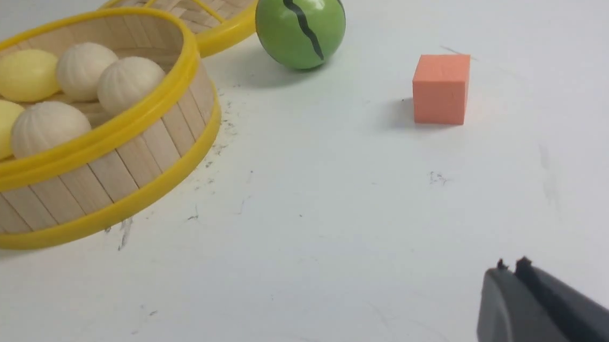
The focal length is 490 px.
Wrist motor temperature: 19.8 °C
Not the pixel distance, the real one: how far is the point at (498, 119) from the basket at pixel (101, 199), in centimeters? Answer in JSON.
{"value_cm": 27.4}
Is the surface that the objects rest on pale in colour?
Yes, the surface is a pale whitish colour.
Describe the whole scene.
A round wooden-looking container with yellow rims sits on a pale surface at the left, holding several beige and yellow rounded items. Behind it are part of another yellow-edged object and a round green item with dark stripes, and a reddish-orange block stands to the right. Part of a dark gripper shows in the bottom right corner.
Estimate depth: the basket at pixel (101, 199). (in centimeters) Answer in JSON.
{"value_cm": 32.7}
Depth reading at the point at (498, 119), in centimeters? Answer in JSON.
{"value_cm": 33.5}
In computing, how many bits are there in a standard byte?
A standard byte has eight bits.
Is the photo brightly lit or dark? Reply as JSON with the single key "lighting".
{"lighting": "bright"}
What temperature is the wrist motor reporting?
19.8 °C
